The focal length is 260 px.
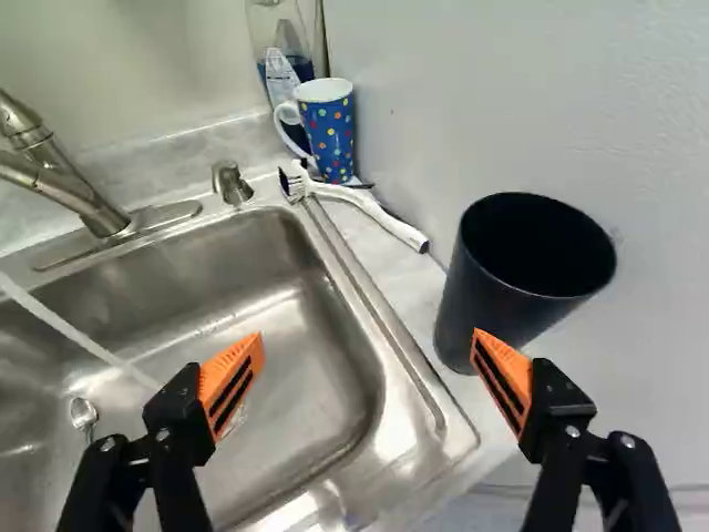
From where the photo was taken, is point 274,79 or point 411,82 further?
point 274,79

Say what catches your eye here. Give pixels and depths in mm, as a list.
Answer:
- black cup (479, 293): 165 mm

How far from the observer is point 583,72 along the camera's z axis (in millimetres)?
149

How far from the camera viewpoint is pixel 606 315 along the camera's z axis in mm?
191

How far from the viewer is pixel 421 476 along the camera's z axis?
22.9cm

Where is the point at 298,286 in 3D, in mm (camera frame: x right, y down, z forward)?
(-143, 22, 573)

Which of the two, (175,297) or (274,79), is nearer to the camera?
(274,79)

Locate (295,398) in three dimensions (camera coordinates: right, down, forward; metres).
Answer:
(-0.124, 0.218, 0.473)

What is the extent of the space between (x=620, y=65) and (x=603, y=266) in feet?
0.350

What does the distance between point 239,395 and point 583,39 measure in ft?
0.919

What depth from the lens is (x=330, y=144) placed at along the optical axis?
42.5 centimetres

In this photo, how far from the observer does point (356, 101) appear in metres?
0.415

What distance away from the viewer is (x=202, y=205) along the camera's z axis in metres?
0.466

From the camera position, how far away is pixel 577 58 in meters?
0.149

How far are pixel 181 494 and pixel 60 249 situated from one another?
55.4 centimetres

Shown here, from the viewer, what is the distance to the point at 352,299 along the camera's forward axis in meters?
0.342

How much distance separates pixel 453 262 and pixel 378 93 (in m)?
0.289

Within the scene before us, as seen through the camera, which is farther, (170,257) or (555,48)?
(170,257)
